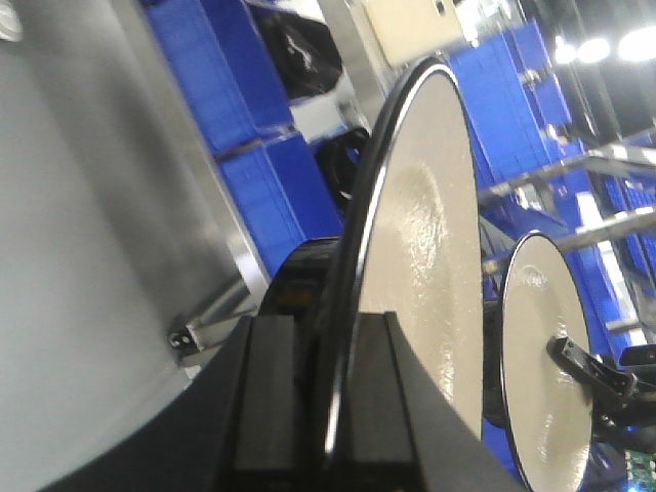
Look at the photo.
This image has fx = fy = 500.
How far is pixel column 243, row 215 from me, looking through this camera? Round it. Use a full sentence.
From where the picture was taken, pixel column 243, row 215 is about 136 cm away.
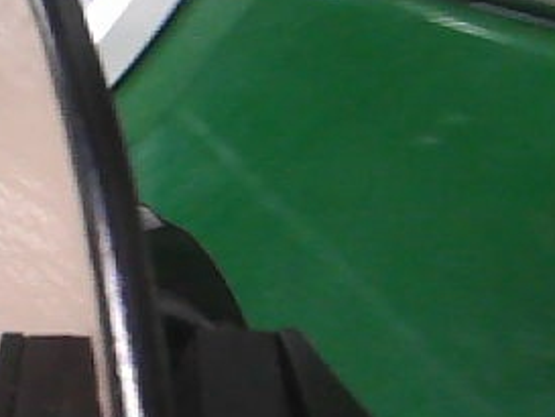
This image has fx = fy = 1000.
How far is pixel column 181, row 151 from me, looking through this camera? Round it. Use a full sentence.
From where the picture was taken, pixel column 181, row 151 is about 58 cm away.
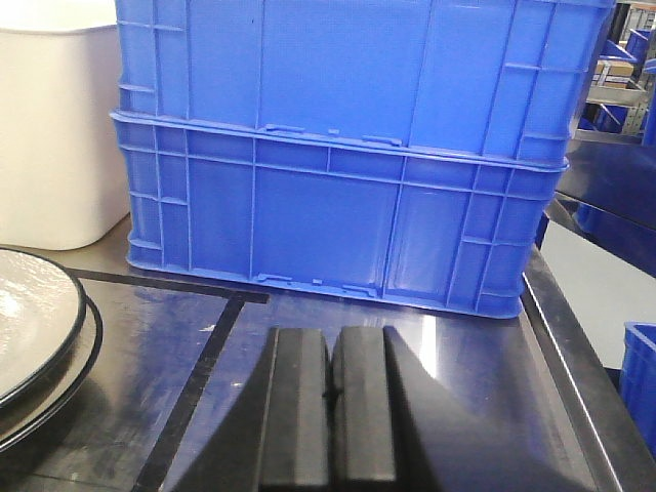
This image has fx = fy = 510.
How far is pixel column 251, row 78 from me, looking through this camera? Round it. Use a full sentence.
From where the picture was taken, pixel column 251, row 78 is about 45 cm away.
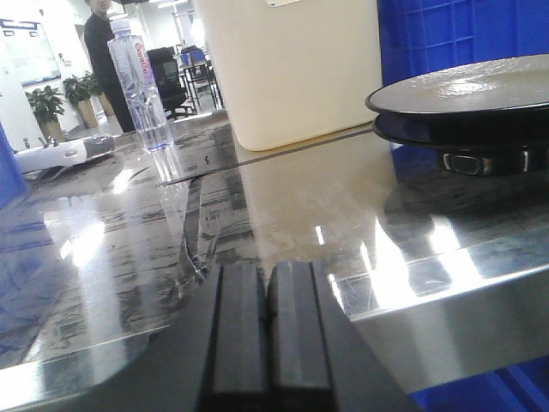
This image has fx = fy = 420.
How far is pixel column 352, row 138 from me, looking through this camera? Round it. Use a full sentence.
From where the picture was taken, pixel column 352, row 138 is about 58 cm away.
